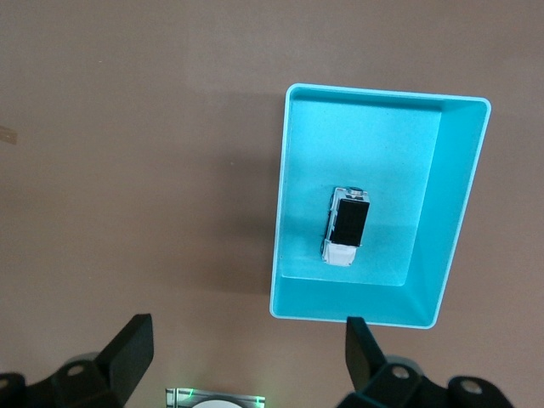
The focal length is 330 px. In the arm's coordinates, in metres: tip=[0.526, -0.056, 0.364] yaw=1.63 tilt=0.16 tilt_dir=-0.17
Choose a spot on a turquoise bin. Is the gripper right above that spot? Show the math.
Turquoise bin: at (405, 146)
Where the gripper would land: (273, 180)
Error right in the picture ≈ 0.200 m
Error up in the picture ≈ 0.052 m
Picture right, in the arm's axes = (cos(yaw), sin(yaw)) = (cos(1.63), sin(1.63)) = (-0.059, 0.998)
Picture up, in the arm's axes = (-sin(yaw), cos(yaw)) = (-0.998, -0.059)
Move = error right × picture right + error up × picture up = 0.200 × (-0.059, 0.998) + 0.052 × (-0.998, -0.059) = (-0.064, 0.197) m
Goal = tip + move = (0.526, -0.056) + (-0.064, 0.197) = (0.462, 0.141) m
Distance to move = √((-0.064)² + 0.197²) = 0.207 m
Lined up (within 0.02 m)? 0.207 ≥ 0.02, so no
